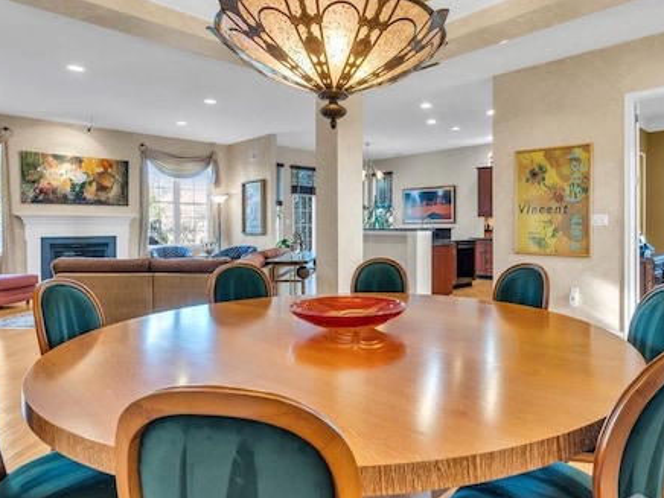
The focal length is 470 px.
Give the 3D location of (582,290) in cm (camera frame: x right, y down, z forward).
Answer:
(234, 38, 416)

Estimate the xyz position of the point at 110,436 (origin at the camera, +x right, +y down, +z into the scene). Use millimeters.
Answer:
(-385, 329, 868)

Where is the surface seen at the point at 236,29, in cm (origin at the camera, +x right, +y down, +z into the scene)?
(-37, -86, 186)

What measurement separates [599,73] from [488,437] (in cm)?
426

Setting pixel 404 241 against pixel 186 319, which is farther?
pixel 404 241

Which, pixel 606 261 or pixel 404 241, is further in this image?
pixel 404 241

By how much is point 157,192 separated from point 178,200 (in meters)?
0.41

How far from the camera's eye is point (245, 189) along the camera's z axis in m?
9.05

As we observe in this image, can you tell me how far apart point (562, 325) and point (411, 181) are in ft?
28.4

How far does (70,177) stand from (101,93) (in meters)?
2.46

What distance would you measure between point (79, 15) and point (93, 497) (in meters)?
2.85

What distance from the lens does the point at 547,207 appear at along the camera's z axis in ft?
14.3

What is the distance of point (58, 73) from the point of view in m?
5.25

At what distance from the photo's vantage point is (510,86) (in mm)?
4617

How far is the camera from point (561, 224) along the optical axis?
4272 millimetres

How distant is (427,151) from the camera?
9662mm

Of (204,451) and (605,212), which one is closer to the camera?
(204,451)

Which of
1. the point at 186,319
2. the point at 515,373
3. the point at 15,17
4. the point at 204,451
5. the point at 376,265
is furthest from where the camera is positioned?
the point at 15,17

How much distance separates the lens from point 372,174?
10069 mm

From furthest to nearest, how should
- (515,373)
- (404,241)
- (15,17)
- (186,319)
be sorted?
(404,241), (15,17), (186,319), (515,373)

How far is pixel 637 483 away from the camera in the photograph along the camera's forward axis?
837 mm

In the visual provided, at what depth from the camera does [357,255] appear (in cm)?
413

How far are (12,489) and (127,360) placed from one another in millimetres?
372
